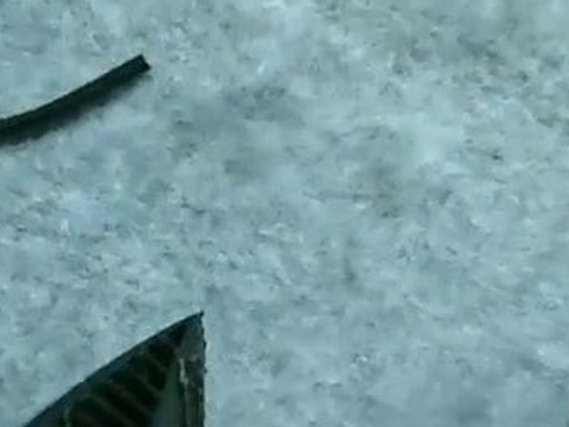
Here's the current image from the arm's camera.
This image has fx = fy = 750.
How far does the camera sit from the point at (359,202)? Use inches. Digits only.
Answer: 5.6
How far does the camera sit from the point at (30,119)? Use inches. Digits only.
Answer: 5.4
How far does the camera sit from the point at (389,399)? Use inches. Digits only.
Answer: 5.6
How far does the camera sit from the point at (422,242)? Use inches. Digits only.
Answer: 5.6
